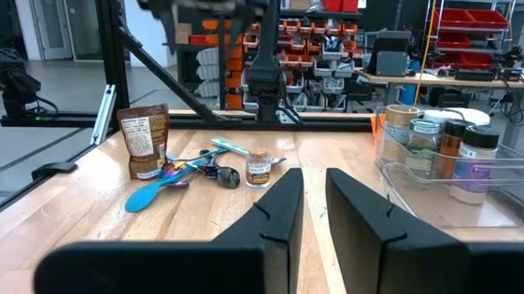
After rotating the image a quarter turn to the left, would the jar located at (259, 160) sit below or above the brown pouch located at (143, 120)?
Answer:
above
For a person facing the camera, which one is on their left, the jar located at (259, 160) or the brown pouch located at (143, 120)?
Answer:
the jar
